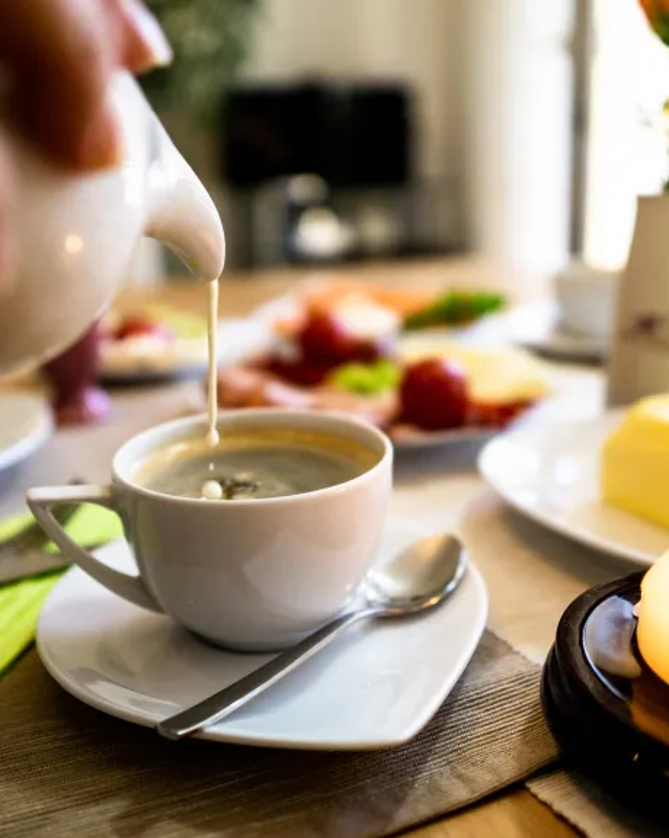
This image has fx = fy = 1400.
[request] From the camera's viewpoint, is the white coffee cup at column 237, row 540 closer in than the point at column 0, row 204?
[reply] no
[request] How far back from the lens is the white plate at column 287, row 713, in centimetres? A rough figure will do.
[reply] roughly 46 cm
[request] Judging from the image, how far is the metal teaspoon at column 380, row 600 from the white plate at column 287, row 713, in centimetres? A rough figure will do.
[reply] roughly 7 cm
